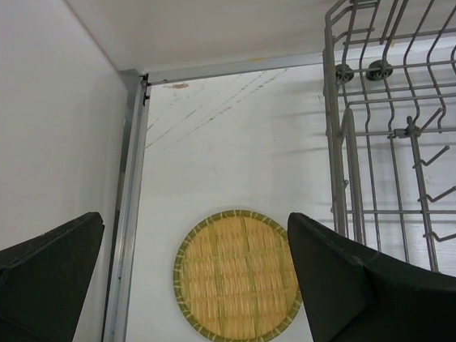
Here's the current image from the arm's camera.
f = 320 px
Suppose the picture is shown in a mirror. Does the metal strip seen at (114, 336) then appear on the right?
yes

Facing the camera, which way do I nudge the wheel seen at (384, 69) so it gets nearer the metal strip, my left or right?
right

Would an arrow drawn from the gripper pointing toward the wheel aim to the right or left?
right

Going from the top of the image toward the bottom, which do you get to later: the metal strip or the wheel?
the metal strip

